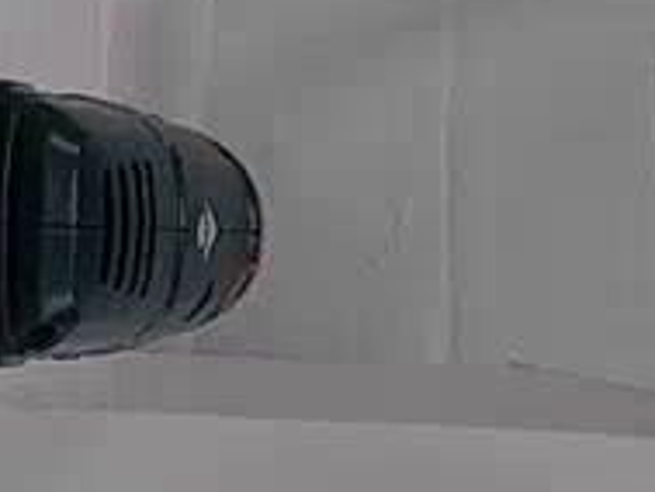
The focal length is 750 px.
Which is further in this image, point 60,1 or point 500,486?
point 60,1

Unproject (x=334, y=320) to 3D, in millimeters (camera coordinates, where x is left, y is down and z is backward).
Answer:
(-4, 82, -848)

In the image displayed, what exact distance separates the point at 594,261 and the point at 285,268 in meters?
0.336

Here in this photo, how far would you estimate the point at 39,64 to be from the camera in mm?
591

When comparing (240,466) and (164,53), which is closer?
(240,466)

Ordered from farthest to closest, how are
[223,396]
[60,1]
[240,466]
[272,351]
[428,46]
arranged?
1. [428,46]
2. [272,351]
3. [60,1]
4. [223,396]
5. [240,466]

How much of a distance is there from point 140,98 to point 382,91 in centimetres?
27.8

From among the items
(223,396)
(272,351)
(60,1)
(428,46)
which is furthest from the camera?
(428,46)

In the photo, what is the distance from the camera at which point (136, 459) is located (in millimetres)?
262

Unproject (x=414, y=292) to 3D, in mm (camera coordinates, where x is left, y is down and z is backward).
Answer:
(-90, 51, -862)

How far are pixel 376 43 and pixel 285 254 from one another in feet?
0.871

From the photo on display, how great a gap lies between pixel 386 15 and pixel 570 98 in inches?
8.85

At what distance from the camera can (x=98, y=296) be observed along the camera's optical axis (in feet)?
0.344

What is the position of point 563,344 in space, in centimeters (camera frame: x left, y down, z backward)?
(-24.8, 10.6, -87.8)

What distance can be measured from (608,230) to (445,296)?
0.631 feet

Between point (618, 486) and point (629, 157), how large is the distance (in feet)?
2.265

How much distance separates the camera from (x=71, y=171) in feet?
0.321

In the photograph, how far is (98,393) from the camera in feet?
1.014

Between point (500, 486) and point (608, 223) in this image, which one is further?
point (608, 223)

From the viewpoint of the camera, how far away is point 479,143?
88.7 cm

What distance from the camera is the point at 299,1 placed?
0.877 meters

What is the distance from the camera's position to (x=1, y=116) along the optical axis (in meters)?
0.095

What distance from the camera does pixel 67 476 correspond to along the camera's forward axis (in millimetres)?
259
